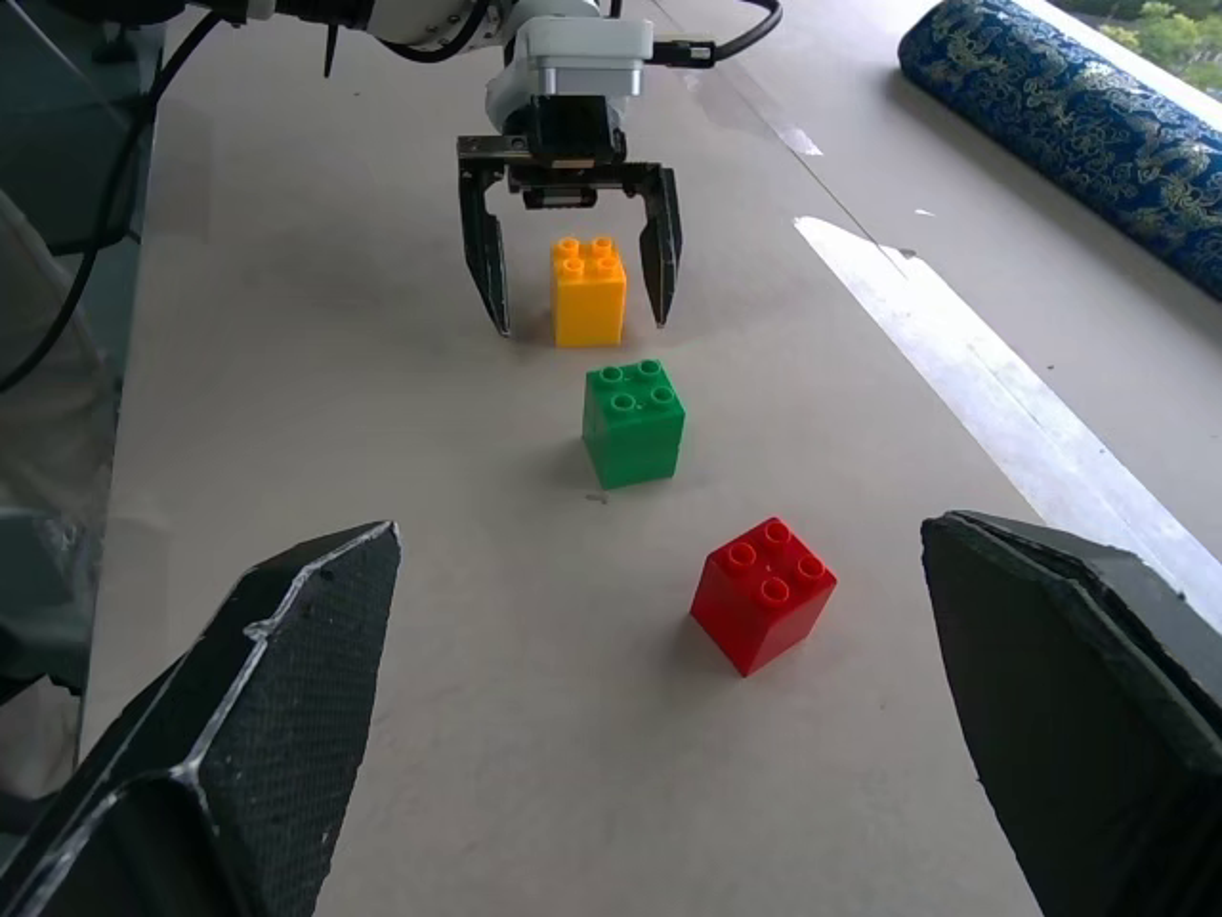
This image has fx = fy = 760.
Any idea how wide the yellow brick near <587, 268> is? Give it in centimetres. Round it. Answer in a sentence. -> In reality, the yellow brick near <587, 268> is 3 centimetres wide.
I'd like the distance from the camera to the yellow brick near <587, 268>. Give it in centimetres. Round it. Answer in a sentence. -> Along the camera's viewing axis, the yellow brick near <587, 268> is 33 centimetres out.
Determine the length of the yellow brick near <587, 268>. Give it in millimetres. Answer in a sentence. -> The length of the yellow brick near <587, 268> is about 46 millimetres.
